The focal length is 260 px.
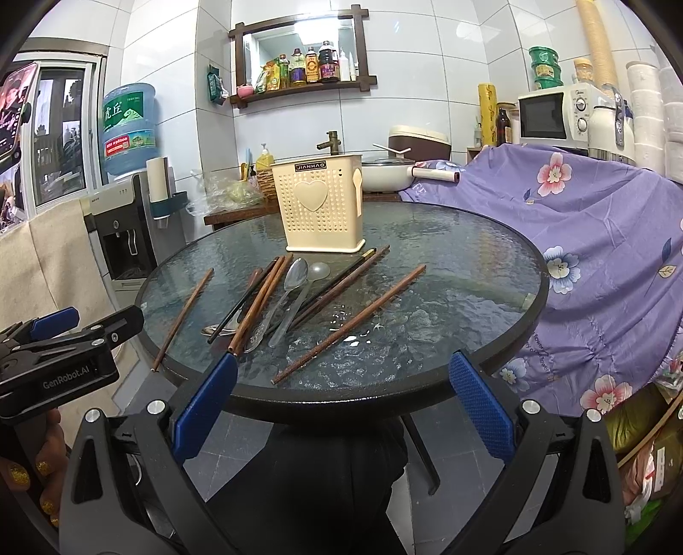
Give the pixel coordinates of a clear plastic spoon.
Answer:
(314, 278)

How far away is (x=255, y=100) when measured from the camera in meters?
1.126

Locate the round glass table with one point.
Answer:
(470,256)

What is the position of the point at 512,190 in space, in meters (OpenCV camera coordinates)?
(0.626, -0.312, 0.779)

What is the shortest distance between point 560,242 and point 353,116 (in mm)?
1143

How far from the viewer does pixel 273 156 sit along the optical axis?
129.2 cm

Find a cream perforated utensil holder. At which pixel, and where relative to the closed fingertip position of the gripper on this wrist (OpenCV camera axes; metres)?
(321, 208), offset (-0.032, -0.142, 0.278)

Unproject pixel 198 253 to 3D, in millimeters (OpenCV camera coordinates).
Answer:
(-317, -49, 522)

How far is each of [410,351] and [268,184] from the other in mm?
956

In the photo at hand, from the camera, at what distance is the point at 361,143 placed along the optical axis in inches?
49.68

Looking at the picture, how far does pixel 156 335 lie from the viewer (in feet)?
0.824

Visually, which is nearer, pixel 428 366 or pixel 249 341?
pixel 428 366

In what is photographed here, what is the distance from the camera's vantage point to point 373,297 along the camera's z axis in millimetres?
296

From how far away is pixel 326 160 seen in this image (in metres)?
0.366

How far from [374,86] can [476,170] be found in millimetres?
700

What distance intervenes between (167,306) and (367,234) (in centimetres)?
38.3

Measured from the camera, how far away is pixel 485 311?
0.806ft

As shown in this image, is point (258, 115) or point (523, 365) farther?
point (258, 115)

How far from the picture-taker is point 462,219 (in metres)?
0.579

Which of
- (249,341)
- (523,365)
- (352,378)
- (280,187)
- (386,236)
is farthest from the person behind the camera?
(523,365)
